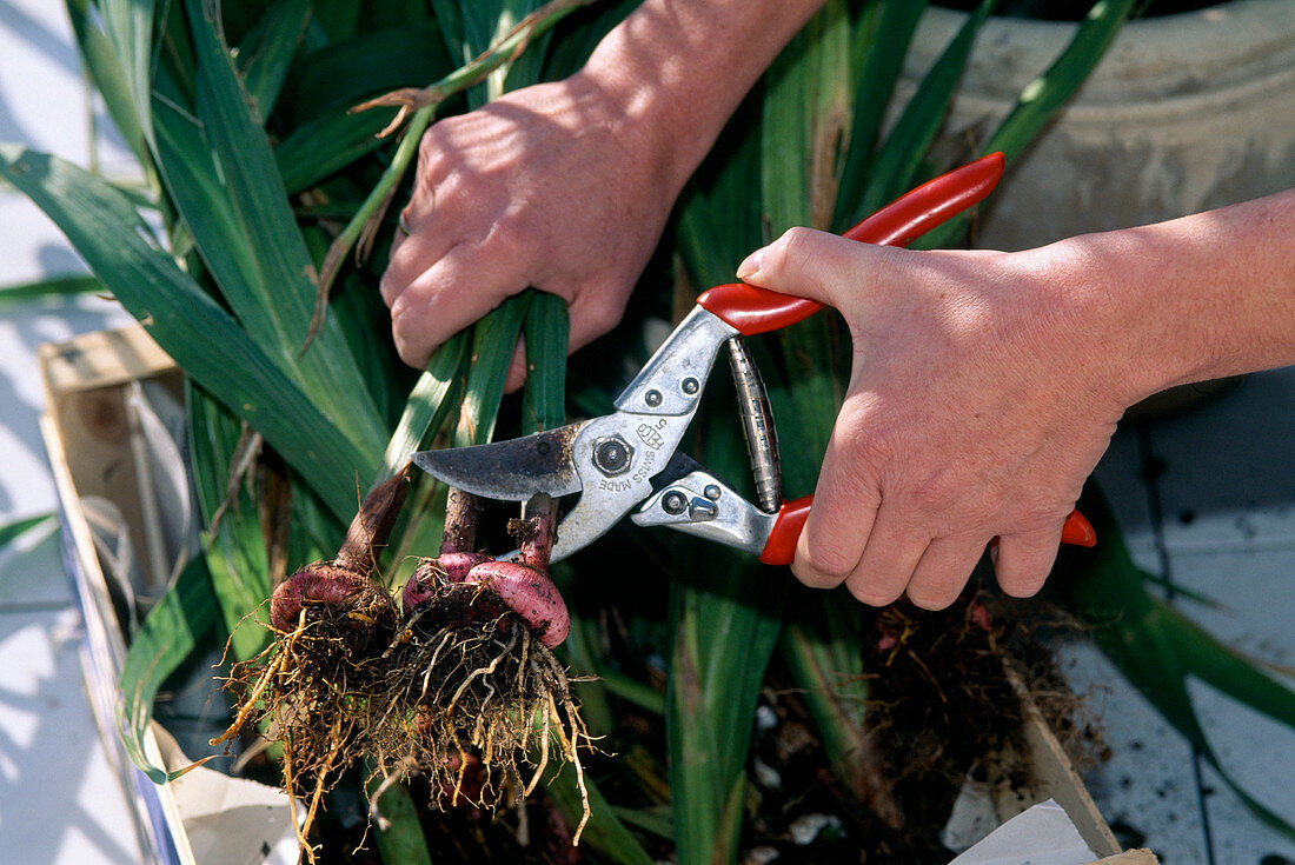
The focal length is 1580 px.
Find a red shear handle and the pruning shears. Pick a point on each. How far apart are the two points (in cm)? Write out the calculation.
Red shear handle: pixel (802, 508), depth ≈ 53.1 cm
Pruning shears: pixel (672, 401), depth ≈ 52.3 cm
Difference in the image plane ≈ 5.6 cm
Depth difference = 53.1 - 52.3 = 0.8 cm
Distance = sqrt(difference in the image plane^2 + depth difference^2) = sqrt(5.6^2 + 0.8^2) = 5.7 cm
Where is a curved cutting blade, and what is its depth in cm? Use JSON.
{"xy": [509, 465], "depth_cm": 50.4}
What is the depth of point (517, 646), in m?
0.482
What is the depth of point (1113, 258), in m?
0.469
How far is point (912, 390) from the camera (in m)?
0.487
